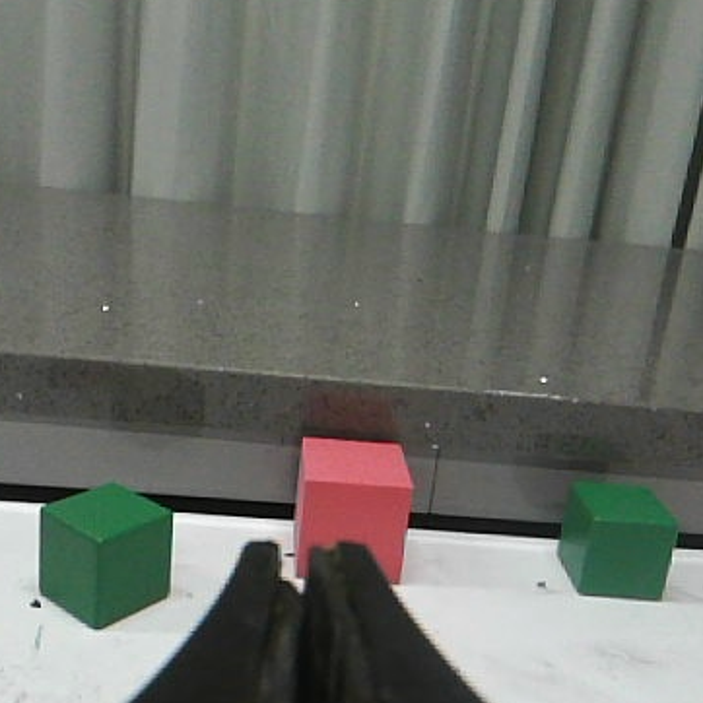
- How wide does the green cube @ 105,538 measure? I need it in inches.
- Probably around 2.5 in.
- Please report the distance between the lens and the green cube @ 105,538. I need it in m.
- Estimated at 0.449 m.
